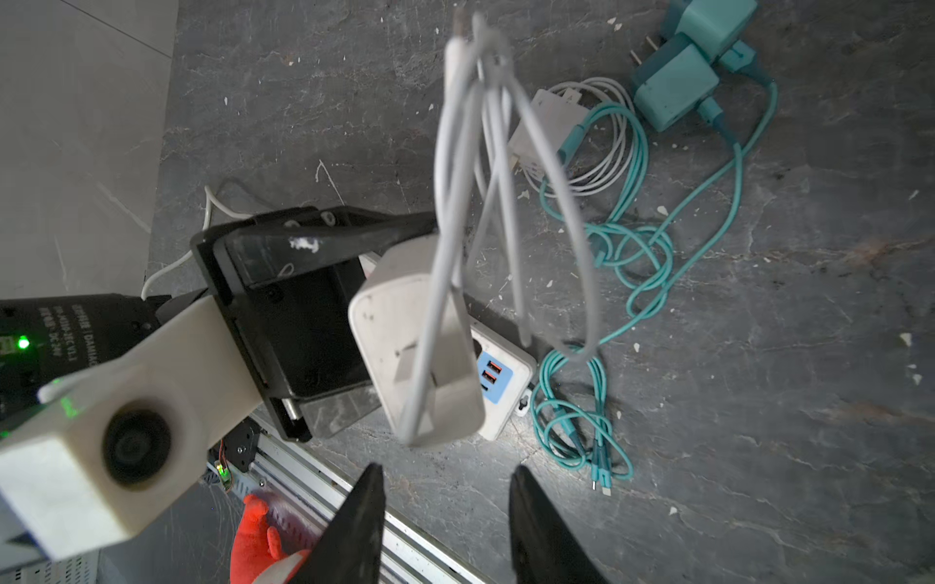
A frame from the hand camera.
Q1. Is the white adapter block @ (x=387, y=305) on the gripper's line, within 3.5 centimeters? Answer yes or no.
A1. No

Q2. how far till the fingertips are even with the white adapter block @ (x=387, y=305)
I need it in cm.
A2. It's 0.7 centimeters.

